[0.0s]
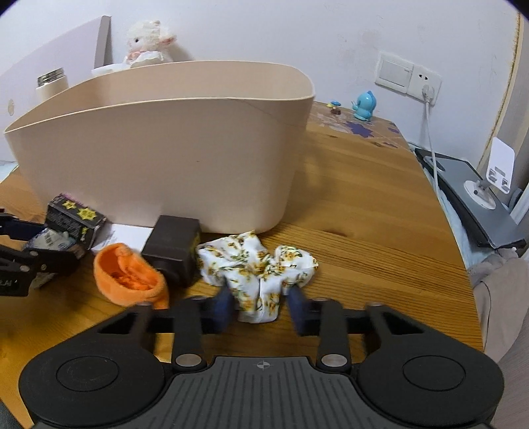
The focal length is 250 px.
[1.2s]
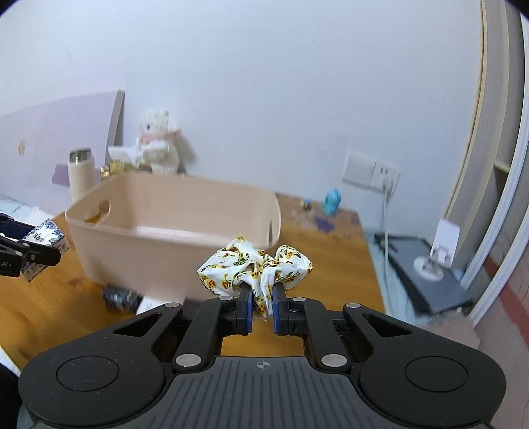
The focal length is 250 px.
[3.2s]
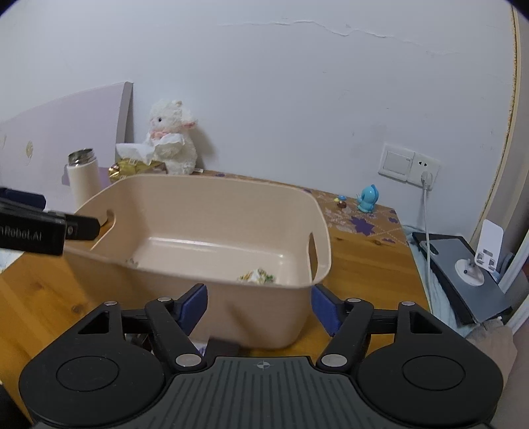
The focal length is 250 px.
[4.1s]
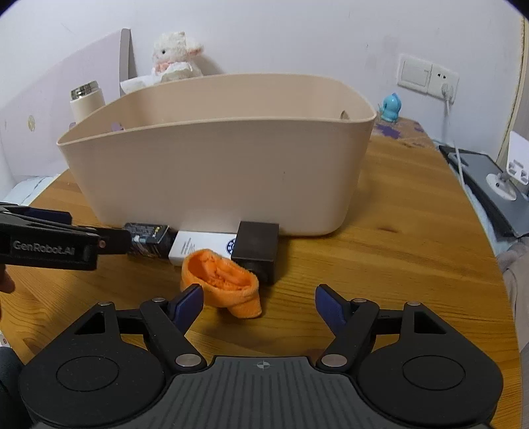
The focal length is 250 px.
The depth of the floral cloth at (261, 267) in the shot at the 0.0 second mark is 156mm.
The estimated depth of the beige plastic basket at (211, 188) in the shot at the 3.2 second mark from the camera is 360mm.
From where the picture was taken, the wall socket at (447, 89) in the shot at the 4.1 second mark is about 426mm away.
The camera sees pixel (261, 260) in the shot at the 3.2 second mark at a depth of 385mm.
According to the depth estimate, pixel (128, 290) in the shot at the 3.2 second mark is 201mm from the camera.
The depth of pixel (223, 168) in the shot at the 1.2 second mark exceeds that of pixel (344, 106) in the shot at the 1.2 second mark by 154mm.
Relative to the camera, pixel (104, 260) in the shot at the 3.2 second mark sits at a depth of 181mm.
